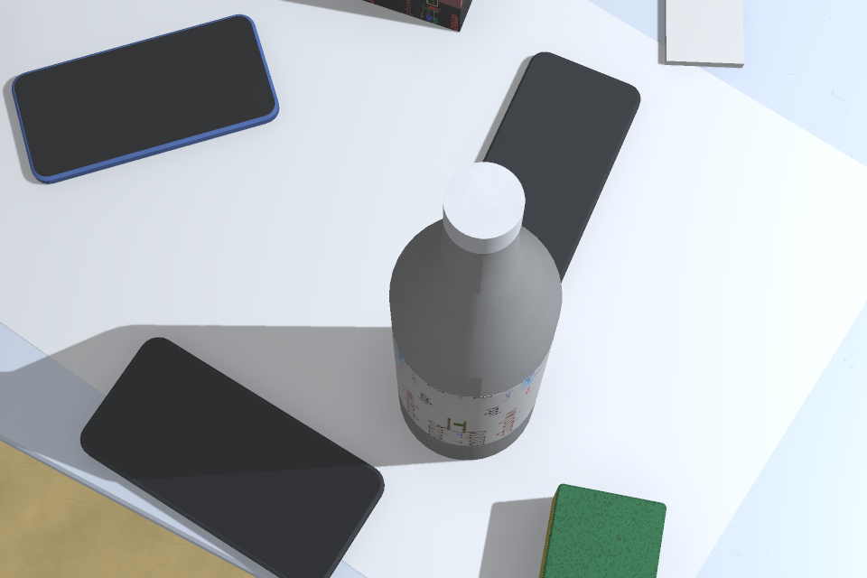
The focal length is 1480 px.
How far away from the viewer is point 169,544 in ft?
5.712

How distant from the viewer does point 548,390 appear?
82.9cm

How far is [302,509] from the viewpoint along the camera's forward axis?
0.800 m

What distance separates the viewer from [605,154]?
2.830 feet

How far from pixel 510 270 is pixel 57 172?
0.372m

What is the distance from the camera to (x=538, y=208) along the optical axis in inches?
33.57

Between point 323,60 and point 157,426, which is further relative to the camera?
point 323,60

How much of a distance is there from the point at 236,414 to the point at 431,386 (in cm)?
17.8

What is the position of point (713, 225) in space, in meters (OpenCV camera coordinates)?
(0.162, -0.037, 0.858)

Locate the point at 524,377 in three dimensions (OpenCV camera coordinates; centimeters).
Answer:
(4.1, 4.0, 66.8)

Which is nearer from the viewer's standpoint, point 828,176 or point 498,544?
point 498,544

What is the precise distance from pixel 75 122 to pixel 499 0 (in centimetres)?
26.4

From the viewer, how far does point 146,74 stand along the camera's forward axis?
2.881ft

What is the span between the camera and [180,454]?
0.810m

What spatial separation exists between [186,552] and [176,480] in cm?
96.7

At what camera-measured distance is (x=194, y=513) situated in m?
0.800

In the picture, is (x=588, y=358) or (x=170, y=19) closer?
(x=588, y=358)

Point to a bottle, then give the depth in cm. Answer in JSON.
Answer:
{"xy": [473, 318], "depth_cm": 60.9}
